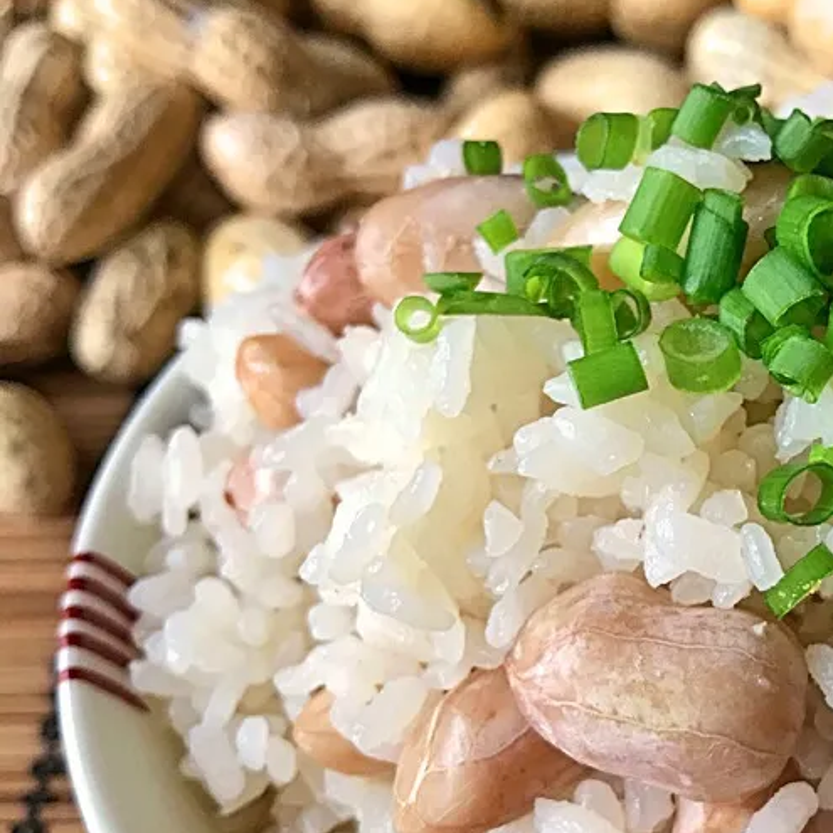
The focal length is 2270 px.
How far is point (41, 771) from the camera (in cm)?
19.9
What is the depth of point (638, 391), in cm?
16.1
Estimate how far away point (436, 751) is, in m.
0.160
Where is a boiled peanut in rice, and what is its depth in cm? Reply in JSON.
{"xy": [662, 689], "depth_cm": 15.0}
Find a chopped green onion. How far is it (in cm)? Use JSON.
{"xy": [714, 248], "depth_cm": 16.3}
